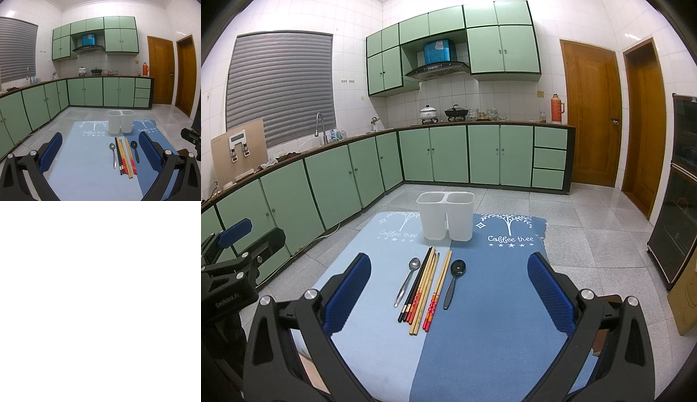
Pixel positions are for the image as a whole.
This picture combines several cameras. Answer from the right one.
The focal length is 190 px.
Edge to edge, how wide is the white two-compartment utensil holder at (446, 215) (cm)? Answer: Roughly 14 centimetres.
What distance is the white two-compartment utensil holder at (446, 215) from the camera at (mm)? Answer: Looks like 518 millimetres.
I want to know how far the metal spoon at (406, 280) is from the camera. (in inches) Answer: Estimated at 16 inches.
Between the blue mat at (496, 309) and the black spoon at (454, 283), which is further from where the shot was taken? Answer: The farther one is the black spoon.
